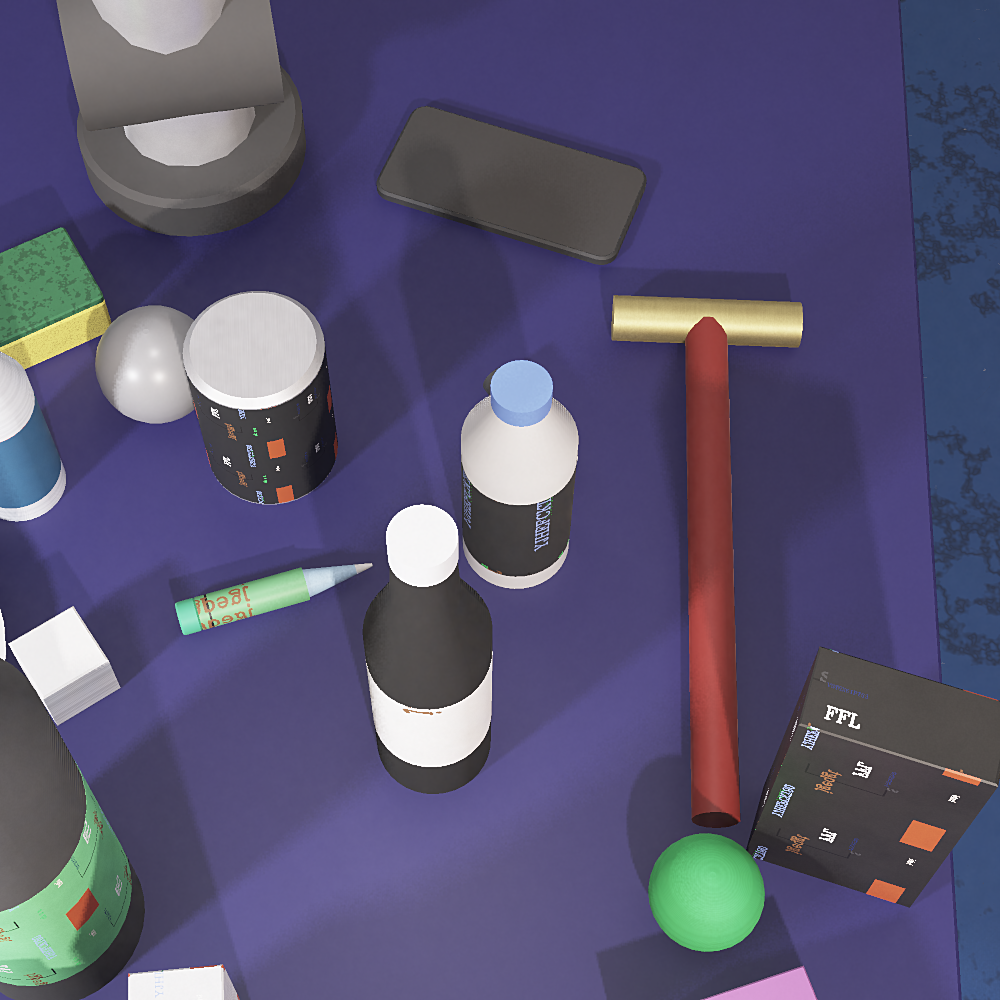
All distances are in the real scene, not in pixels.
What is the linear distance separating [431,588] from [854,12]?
631 mm

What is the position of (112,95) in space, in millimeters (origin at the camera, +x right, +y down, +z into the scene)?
(-217, -226, 1013)

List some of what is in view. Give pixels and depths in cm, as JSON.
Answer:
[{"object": "cube", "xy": [65, 665], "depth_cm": 93.3}, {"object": "ball", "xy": [146, 364], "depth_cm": 99.4}]

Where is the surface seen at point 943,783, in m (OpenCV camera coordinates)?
(0.189, 0.121, 0.773)

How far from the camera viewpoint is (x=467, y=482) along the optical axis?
926 millimetres

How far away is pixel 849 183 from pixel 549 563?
1.112 ft

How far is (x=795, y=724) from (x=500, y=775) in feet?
0.665

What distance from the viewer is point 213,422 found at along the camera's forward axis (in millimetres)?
954

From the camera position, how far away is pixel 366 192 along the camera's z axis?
1.130 meters

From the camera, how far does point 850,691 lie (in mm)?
778

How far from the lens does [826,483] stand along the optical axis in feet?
3.389

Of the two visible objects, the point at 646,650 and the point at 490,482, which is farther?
the point at 646,650

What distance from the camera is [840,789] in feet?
2.673

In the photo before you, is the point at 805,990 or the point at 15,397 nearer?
the point at 805,990

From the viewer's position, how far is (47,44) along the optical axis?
118.7 centimetres

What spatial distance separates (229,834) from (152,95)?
41.3 cm

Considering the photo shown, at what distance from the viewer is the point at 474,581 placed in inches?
39.40

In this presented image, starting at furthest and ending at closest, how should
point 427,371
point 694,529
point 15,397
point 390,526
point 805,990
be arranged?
point 427,371
point 694,529
point 15,397
point 805,990
point 390,526
